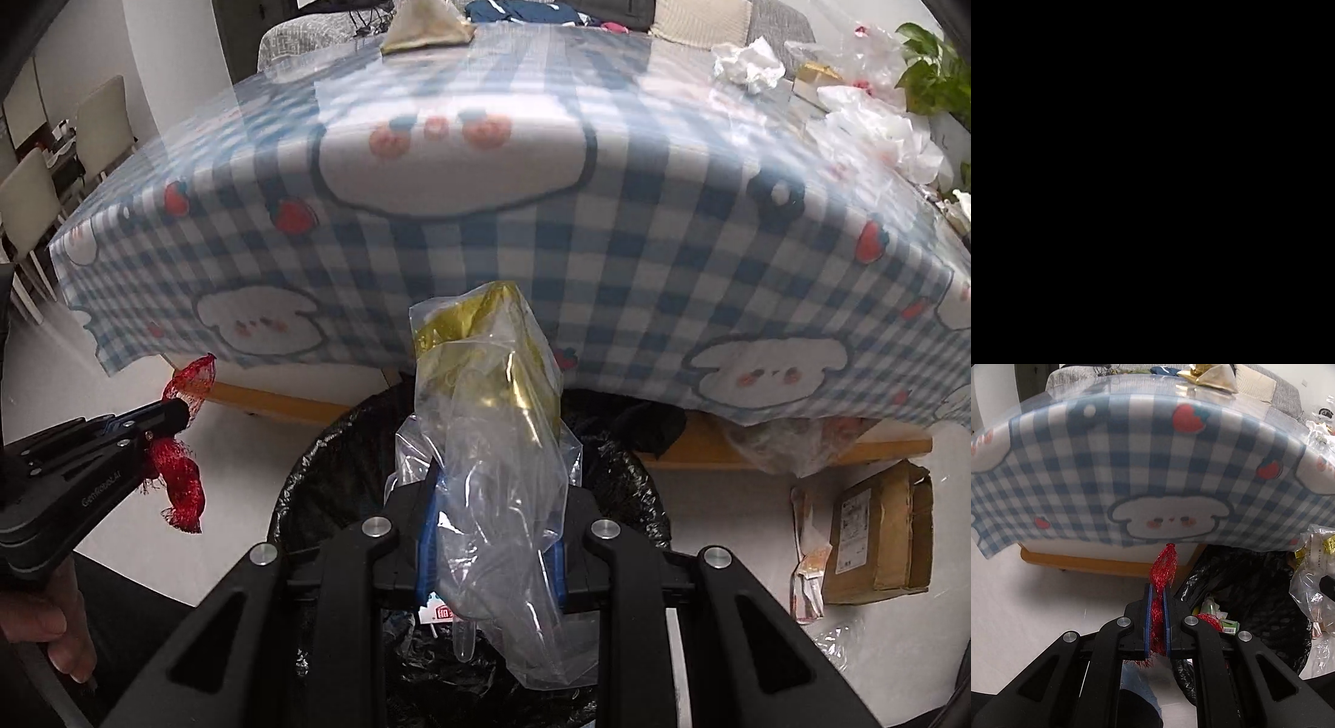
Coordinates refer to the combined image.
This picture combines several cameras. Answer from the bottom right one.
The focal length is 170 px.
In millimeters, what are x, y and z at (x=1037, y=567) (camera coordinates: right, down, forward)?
(-395, 71, 490)

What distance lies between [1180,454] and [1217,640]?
11.7cm

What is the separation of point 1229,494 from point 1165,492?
60 millimetres

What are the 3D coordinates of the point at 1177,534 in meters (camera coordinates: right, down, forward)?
(0.028, -0.014, 0.201)

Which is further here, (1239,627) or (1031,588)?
(1031,588)

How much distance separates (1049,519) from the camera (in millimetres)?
177

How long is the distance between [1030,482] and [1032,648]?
506mm

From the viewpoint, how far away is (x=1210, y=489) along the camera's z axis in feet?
0.454

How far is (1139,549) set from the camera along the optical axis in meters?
0.301

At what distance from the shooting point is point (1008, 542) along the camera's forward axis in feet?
0.699

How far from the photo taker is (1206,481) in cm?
13.1

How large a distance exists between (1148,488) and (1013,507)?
16.9 cm

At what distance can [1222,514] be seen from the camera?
0.553 feet

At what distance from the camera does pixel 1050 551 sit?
0.328 metres

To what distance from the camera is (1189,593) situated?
0.225 meters

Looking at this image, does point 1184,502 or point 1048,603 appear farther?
point 1048,603

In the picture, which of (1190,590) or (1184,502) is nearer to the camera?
(1184,502)
